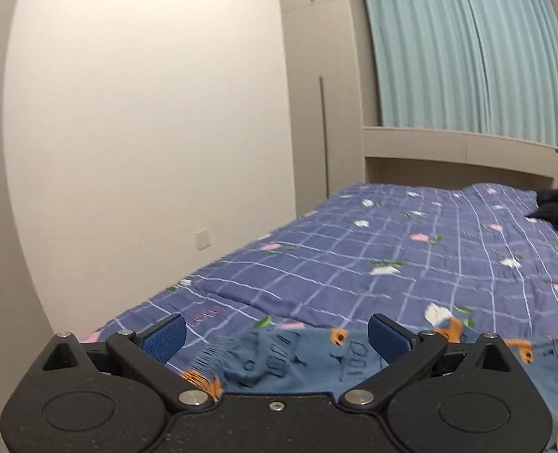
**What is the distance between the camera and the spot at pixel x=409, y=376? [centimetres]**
The camera is 6 centimetres from the spot at pixel x=409, y=376.

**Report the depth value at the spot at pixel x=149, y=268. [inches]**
Approximately 47 inches.

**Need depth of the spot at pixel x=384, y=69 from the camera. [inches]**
76 inches from the camera.

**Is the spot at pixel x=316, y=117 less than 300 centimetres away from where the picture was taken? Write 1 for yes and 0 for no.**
1

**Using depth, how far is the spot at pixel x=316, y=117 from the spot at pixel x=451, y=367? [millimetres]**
Just about 2025 millimetres.

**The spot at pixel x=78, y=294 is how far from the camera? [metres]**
Roughly 0.90 metres.

